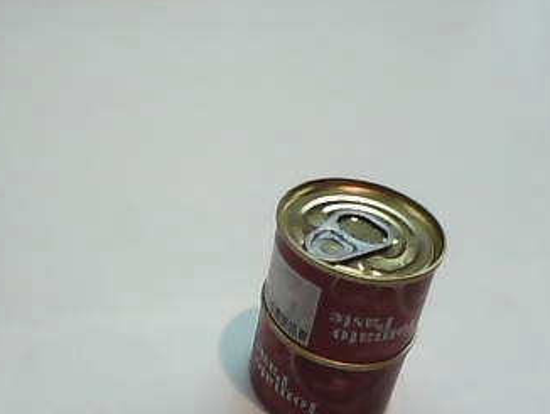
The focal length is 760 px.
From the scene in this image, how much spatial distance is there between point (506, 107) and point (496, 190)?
104 mm

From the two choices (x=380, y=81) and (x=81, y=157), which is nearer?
(x=81, y=157)

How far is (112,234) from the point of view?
338 mm

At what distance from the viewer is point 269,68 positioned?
498 mm

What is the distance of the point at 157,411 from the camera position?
26.8 centimetres

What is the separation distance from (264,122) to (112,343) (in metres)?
0.19

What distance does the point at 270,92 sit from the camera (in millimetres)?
472

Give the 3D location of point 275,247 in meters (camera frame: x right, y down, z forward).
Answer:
(0.000, 0.013, 0.250)

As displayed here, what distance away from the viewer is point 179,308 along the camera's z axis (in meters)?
0.31

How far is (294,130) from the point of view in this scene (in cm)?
43.8

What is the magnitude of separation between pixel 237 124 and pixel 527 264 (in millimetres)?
168

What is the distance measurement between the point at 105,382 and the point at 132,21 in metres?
0.32

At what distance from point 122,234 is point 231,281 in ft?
0.18

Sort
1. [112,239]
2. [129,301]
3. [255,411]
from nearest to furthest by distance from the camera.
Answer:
[255,411], [129,301], [112,239]

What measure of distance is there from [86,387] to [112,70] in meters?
0.24

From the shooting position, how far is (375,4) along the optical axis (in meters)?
0.62

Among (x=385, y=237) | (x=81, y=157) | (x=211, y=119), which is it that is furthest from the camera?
(x=211, y=119)

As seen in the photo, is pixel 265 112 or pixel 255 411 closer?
pixel 255 411

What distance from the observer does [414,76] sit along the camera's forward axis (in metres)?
0.52

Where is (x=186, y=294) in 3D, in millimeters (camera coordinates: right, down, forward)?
(-37, 36, 316)

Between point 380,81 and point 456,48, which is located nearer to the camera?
point 380,81

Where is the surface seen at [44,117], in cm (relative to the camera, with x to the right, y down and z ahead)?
(-12.5, -4.9, 40.7)

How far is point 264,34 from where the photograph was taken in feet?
1.77
